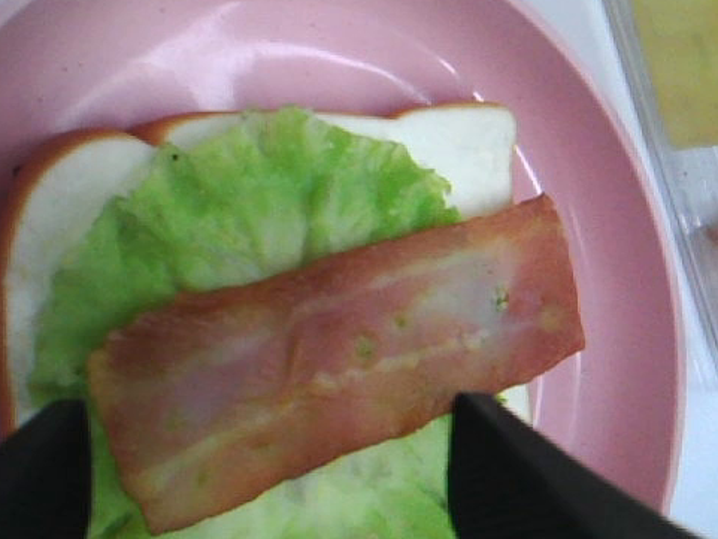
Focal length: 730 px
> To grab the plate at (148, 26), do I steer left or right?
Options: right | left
left
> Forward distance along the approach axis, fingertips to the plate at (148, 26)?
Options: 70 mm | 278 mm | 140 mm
70 mm
